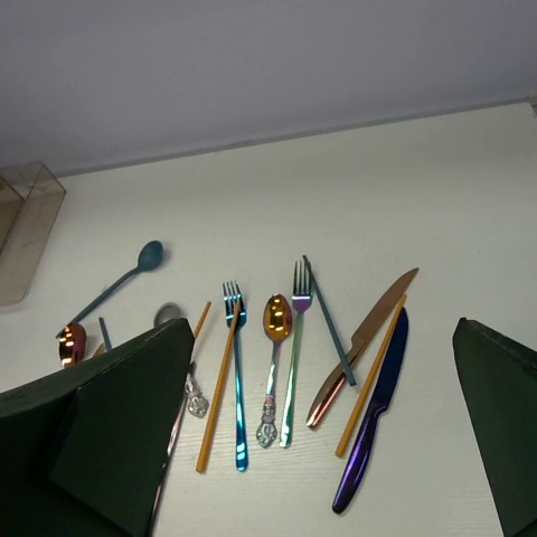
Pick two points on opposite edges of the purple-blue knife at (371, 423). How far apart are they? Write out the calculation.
Real size: about 19.6 cm
Endpoints: (340, 512), (408, 320)
Apparent size = sqrt((408 - 340)^2 + (512 - 320)^2) = 204 px
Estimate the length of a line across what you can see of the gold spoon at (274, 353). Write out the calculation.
Real size: about 16.0 cm
Endpoints: (265, 447), (280, 294)
Apparent size = sqrt((280 - 265)^2 + (447 - 294)^2) = 154 px
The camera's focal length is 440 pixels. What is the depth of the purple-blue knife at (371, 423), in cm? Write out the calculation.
Distance from the camera = focal length * real size / apparent size = 440 * 19.6 / 204 = 42.3 cm
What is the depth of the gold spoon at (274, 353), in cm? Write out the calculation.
Distance from the camera = focal length * real size / apparent size = 440 * 16.0 / 154 = 45.7 cm
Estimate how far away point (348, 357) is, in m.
0.460
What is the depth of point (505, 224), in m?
0.526
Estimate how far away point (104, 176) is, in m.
0.737
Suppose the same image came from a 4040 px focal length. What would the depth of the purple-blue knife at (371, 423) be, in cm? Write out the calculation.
Distance from the camera = focal length * real size / apparent size = 4040 * 19.6 / 204 = 388.2 cm
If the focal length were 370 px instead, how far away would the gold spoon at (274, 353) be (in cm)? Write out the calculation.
Distance from the camera = focal length * real size / apparent size = 370 * 16.0 / 154 = 38.4 cm
